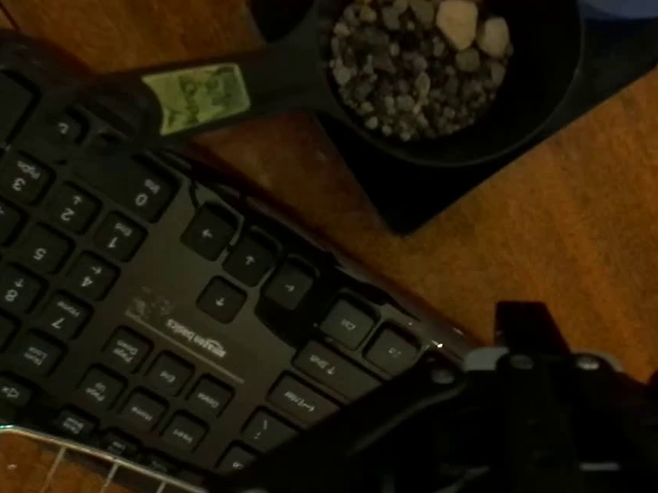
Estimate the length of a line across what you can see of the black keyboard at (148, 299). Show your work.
Real size: about 12.8 cm
Edge pixels: (56, 433), (233, 179)
Apparent size = sqrt((233 - 56)^2 + (433 - 179)^2) = 310 px
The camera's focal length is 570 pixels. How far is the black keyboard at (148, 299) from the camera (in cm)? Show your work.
Distance = focal length * real size / apparent size = 570 * 12.8 / 310 = 23.5 cm
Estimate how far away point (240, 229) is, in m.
0.230
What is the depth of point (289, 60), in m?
0.169
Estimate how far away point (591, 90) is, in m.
0.230
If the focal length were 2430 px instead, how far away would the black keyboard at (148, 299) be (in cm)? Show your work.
Distance = focal length * real size / apparent size = 2430 * 12.8 / 310 = 100.3 cm
